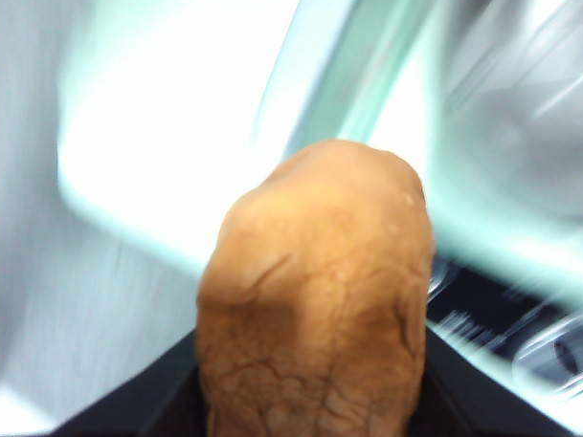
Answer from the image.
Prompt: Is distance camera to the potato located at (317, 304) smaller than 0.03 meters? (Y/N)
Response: N.

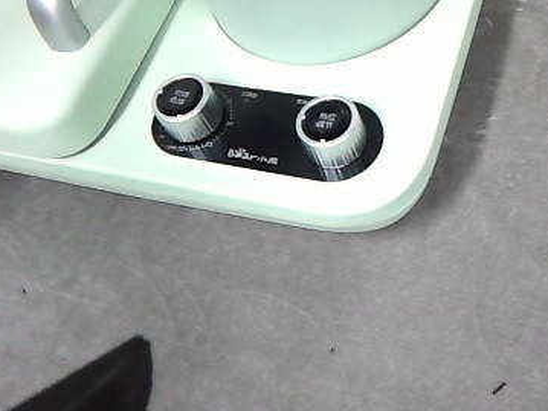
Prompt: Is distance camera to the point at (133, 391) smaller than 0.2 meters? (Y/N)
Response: Y.

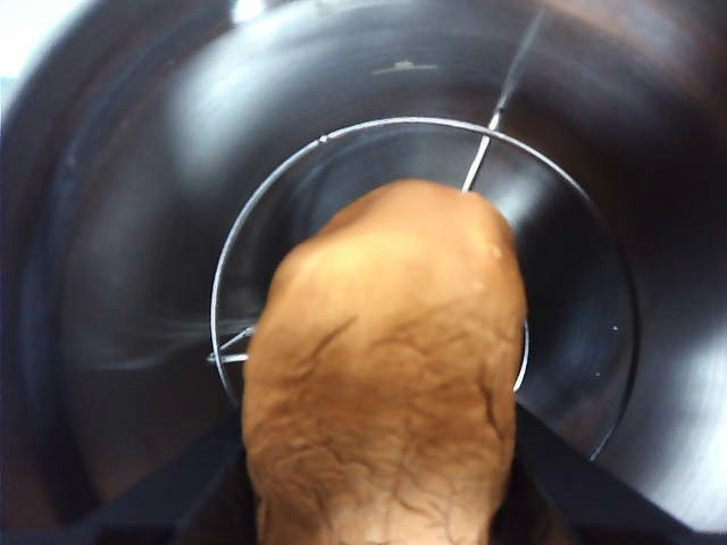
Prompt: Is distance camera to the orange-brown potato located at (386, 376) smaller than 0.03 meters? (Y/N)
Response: N.

